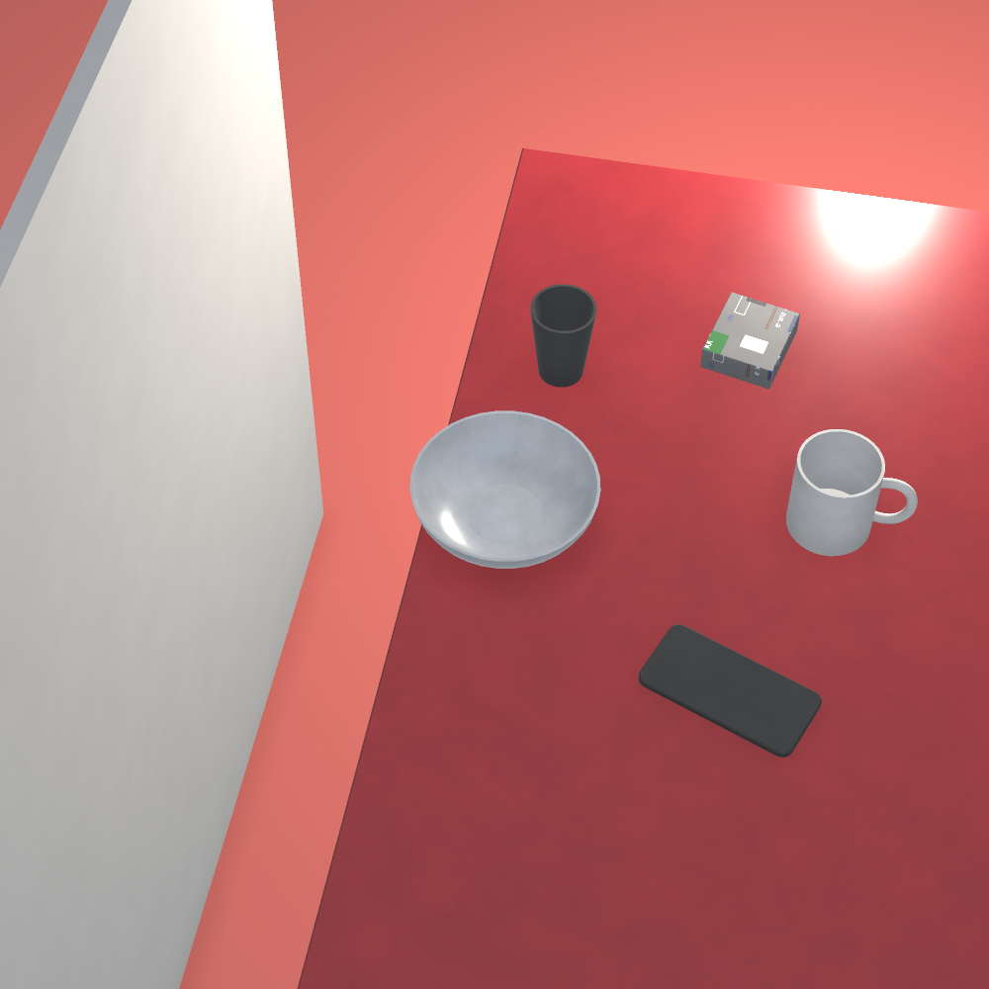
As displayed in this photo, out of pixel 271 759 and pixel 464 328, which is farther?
pixel 464 328

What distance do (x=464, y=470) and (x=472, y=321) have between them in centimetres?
119.3

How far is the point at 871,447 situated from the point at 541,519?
322 millimetres

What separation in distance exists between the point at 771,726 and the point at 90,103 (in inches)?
31.65

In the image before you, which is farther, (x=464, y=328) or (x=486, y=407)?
(x=464, y=328)

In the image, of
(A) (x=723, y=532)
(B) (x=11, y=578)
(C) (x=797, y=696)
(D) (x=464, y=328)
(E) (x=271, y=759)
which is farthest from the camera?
(D) (x=464, y=328)

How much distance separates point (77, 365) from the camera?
5.959 feet

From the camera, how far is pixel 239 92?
7.233 feet

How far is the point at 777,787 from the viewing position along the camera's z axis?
1866 mm

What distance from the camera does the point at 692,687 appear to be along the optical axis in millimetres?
1919

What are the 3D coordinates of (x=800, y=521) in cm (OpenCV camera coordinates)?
(29.1, 2.6, 200.4)

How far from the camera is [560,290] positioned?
2.109 meters

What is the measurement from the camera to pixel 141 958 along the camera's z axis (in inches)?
93.01

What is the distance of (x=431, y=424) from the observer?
10.204 feet

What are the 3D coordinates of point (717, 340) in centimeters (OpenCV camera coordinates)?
(22.7, -15.7, 215.0)

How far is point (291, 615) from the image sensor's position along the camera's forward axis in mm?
2893

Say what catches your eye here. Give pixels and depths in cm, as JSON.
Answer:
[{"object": "mug", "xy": [843, 475], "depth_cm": 204.4}, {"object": "bowl", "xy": [504, 489], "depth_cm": 206.3}]

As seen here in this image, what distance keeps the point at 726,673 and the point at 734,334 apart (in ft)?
1.307
